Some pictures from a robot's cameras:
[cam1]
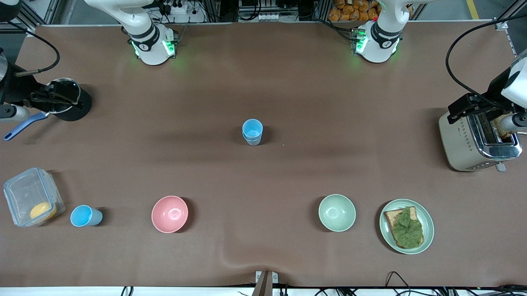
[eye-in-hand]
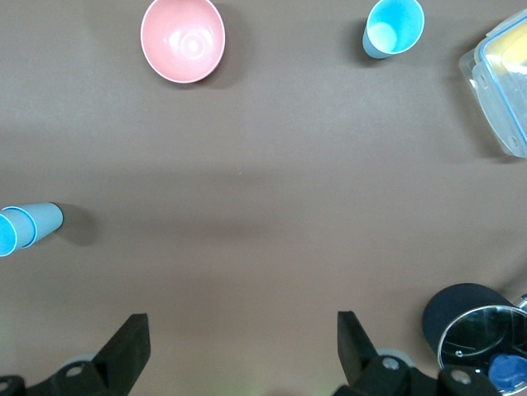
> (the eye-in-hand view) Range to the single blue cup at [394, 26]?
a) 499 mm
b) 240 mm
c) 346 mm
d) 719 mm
a)
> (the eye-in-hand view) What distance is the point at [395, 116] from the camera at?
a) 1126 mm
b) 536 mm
b)
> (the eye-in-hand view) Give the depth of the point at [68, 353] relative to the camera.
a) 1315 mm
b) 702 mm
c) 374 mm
b)
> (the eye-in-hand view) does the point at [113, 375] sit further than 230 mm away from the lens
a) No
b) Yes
a)
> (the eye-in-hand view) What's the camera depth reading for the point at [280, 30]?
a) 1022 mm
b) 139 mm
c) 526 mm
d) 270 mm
c)
